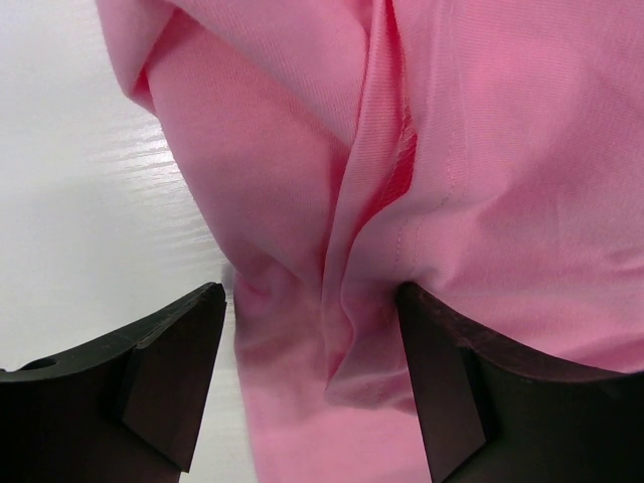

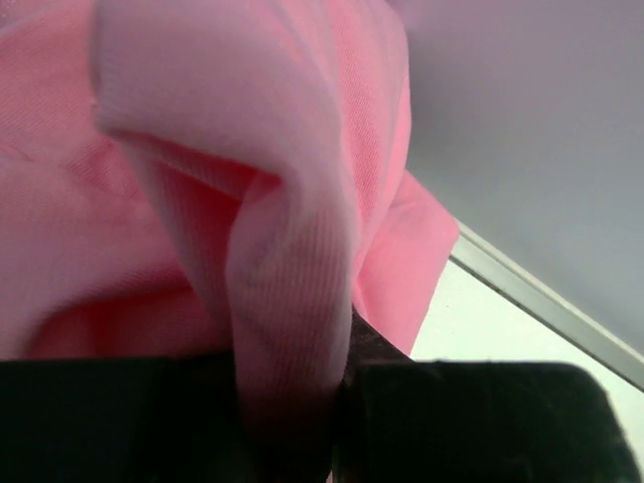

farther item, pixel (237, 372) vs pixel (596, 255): pixel (596, 255)
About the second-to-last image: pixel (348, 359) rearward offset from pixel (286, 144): 2.5 centimeters
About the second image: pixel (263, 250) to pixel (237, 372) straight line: 2.2 centimeters
